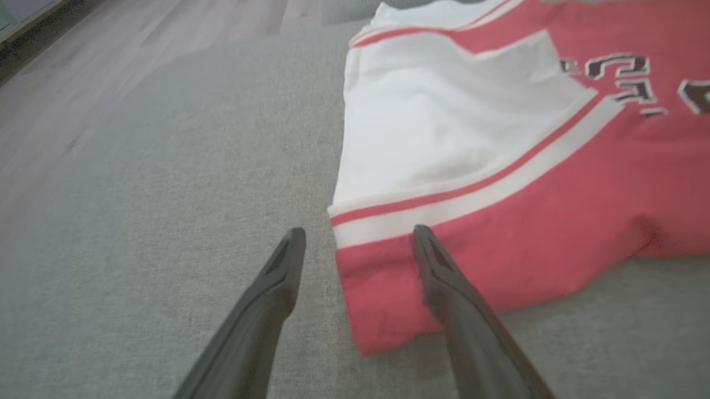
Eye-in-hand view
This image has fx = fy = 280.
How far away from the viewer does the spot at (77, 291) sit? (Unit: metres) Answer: Depth: 0.147 m.
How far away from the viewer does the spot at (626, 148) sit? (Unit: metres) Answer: Depth: 0.125 m.
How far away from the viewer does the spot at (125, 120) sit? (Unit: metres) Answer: Depth: 0.254 m.
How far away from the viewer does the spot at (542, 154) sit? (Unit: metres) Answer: Depth: 0.130 m.
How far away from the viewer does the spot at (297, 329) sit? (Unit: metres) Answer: Depth: 0.117 m.
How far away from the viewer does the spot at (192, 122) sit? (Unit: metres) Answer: Depth: 0.222 m.
